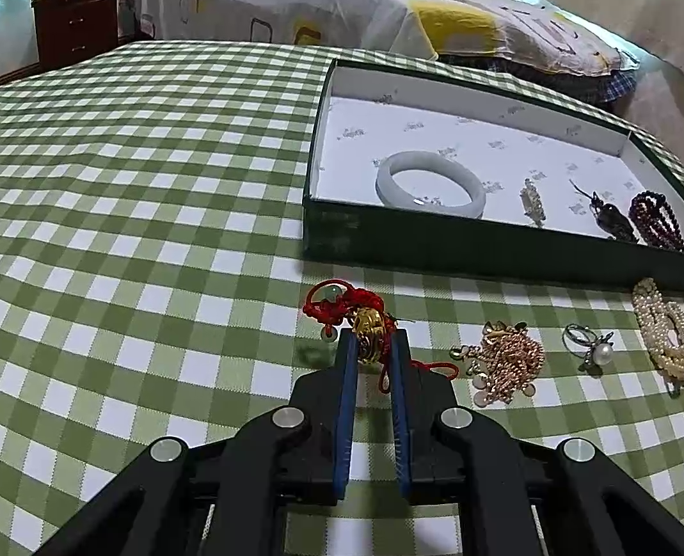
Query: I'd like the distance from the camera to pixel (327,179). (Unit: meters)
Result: approximately 0.232 meters
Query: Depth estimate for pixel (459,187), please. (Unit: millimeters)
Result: approximately 246 millimeters
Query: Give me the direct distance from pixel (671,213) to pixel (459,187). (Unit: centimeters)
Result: approximately 19.3 centimeters
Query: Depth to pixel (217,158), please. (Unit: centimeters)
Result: approximately 23.8 centimeters
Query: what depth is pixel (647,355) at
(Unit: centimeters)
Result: approximately 16.9 centimeters
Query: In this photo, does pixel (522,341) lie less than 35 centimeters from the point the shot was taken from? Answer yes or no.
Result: yes
